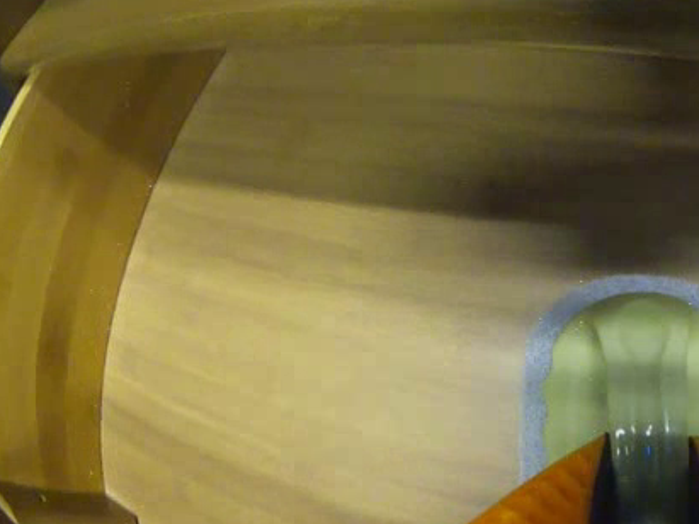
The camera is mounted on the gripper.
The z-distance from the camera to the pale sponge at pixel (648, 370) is 14cm.
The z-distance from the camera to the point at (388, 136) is 23cm.
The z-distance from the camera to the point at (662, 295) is 15cm.
